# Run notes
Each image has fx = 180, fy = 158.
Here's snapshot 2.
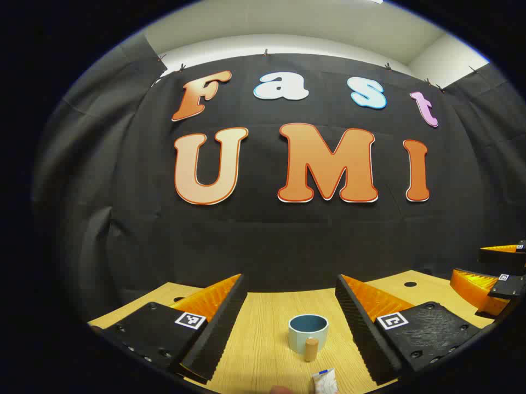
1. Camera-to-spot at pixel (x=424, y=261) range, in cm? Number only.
51.0
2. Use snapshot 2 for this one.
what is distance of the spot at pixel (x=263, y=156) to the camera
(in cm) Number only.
60.8
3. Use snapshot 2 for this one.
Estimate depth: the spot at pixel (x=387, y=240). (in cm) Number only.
54.6
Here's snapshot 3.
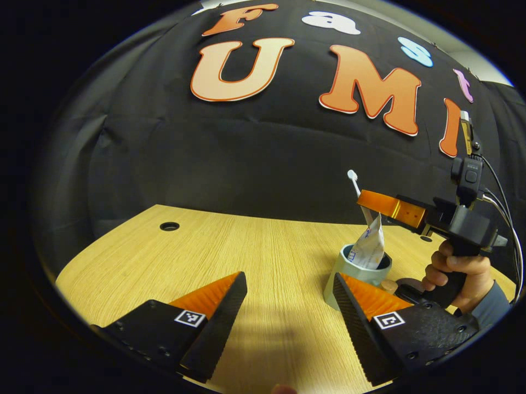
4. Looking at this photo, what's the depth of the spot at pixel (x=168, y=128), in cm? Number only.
52.7
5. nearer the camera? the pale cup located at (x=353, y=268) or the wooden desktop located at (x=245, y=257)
pale cup
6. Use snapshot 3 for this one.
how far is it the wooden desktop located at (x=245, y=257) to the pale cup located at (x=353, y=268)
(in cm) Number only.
26.0
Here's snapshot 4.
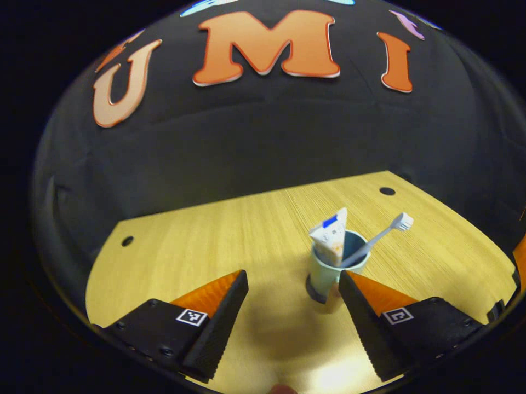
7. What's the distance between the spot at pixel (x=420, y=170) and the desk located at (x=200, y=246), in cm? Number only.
78.3
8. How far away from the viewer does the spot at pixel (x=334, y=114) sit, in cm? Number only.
33.6
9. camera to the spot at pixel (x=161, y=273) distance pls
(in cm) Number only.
29.5
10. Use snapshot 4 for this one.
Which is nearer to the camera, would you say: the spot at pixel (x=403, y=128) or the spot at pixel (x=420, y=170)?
spot at pixel (x=403, y=128)
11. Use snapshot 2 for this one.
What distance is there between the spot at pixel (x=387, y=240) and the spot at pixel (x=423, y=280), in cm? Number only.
32.1
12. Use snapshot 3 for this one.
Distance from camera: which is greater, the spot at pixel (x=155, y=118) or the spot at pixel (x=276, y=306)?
spot at pixel (x=155, y=118)
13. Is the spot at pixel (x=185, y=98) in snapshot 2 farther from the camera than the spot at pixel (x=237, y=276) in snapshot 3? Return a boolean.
True
